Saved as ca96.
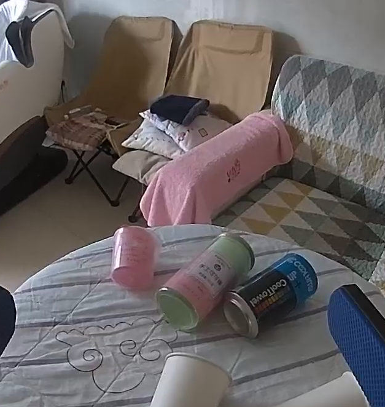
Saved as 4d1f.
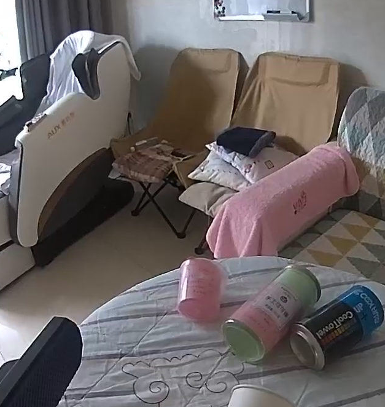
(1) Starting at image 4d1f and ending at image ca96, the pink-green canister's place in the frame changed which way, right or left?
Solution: left
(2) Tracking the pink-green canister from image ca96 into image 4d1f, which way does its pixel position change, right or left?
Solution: right
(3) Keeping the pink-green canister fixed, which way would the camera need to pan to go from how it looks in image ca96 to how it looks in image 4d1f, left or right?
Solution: left
